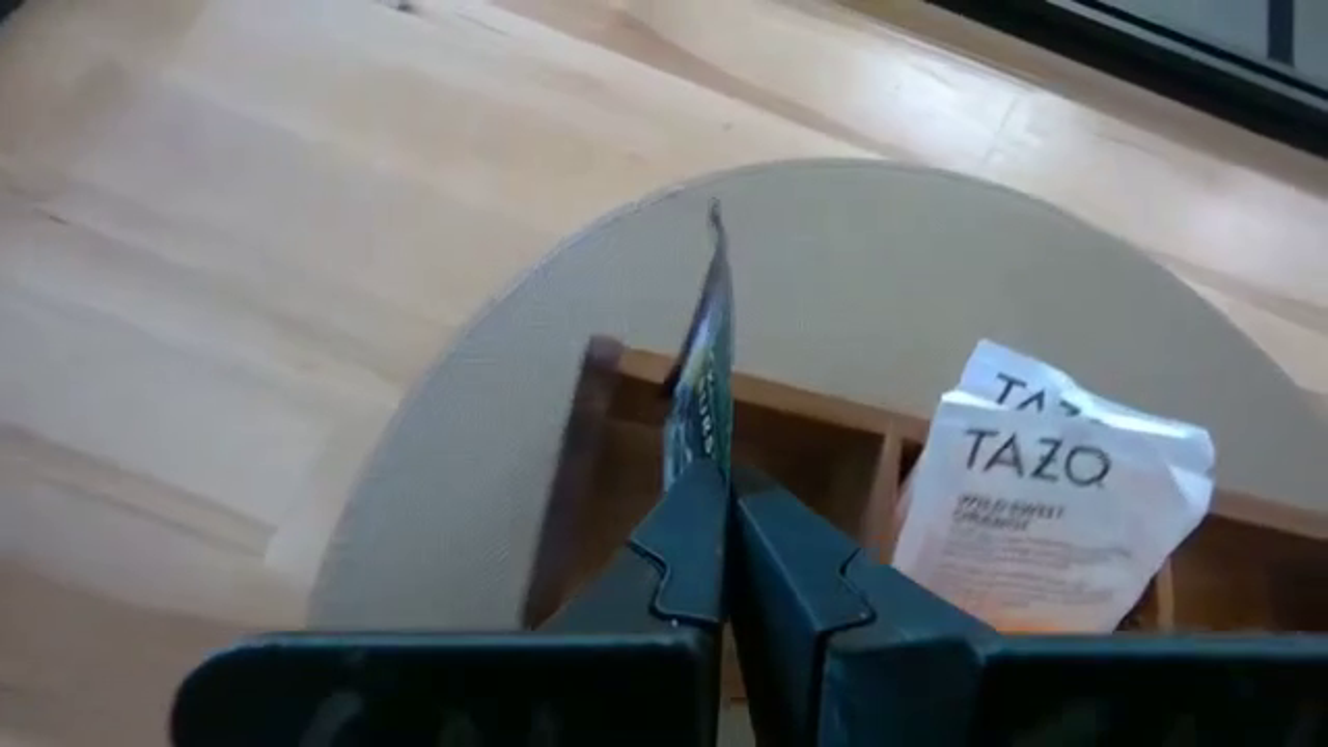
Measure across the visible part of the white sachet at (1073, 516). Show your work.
Physical size ≈ 6.1 cm
Opposite edges: (923, 455), (1166, 555)
Apparent size = √((1166 - 923)² + (555 - 455)²) = 263 px
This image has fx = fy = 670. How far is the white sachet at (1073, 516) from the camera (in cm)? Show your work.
Distance from the camera = focal length × physical size / apparent size = 670 × 6.1 / 263 = 15.5 cm
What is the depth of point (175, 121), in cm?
23.0
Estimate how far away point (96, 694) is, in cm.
17.2
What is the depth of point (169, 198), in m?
0.221
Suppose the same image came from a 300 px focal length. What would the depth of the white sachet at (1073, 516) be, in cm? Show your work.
Distance from the camera = focal length × physical size / apparent size = 300 × 6.1 / 263 = 7.0 cm
